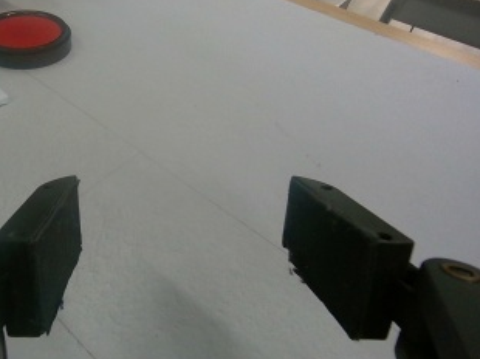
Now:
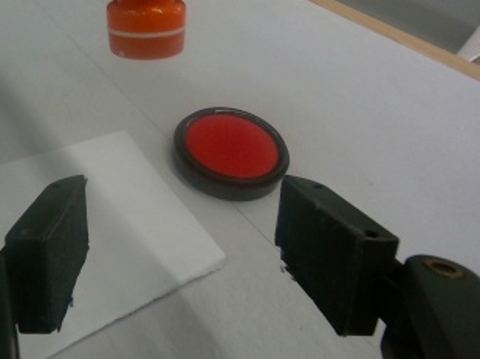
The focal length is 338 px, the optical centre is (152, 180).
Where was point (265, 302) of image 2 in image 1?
[36, 118]
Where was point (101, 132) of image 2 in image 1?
out of view
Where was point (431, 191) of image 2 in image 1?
[186, 49]
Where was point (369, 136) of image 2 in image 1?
[150, 24]
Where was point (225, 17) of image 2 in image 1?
out of view
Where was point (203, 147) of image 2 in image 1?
out of view
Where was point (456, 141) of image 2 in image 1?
[217, 21]
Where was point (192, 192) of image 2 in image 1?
out of view
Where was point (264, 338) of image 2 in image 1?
[29, 134]
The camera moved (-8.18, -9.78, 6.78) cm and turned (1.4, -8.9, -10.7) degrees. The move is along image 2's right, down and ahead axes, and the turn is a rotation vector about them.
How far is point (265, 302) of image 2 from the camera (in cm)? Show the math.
Match in image 1: (36, 118)
Lens distortion: small
With the camera's turn undone = (36, 118) rotated by (-1.4, 8.9, 10.7) degrees = (104, 114)
Disparity in y = 114 - 302 = -188 px
Pixels from centre = 114 - 180 = -66 px
Depth = (focal length × move down - pixels from centre × move ahead) / disparity = (338 × (-9.78) - (-66) × 6.78) / (-188) = (-3305.64 - (-447.48)) / (-188) = -2858.16 / (-188) = 15.2 cm
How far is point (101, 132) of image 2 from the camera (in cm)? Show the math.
Match in image 1: out of view, so can't triangulate
Estimated depth ≈ 21.4 cm
